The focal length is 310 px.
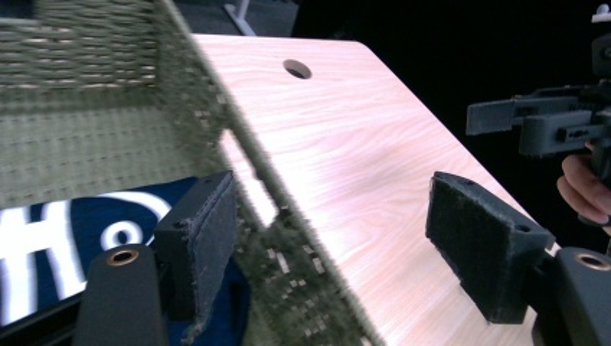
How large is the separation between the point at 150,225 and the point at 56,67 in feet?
0.641

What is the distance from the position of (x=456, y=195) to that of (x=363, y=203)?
292 mm

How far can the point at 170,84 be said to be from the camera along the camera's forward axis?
298 mm

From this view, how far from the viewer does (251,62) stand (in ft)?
1.526

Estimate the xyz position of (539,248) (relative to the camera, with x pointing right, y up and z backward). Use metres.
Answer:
(0.052, -0.017, -0.069)

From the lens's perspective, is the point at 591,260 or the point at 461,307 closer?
the point at 591,260

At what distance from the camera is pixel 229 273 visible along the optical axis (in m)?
0.227

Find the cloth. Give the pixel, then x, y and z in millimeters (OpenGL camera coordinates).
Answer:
(65, 231), at (-137, -33, -178)

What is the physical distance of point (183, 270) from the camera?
2.74 inches

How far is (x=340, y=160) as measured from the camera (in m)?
0.409

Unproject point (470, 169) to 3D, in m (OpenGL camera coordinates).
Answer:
(0.285, 0.007, -0.538)

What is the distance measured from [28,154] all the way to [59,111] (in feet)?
0.177

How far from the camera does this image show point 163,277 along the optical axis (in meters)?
0.064

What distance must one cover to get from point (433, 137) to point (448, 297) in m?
0.296

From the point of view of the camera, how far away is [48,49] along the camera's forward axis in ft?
0.878

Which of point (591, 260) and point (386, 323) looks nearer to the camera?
point (591, 260)

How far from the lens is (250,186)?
325 millimetres

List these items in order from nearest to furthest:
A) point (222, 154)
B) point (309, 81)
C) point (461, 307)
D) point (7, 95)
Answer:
1. point (222, 154)
2. point (7, 95)
3. point (461, 307)
4. point (309, 81)
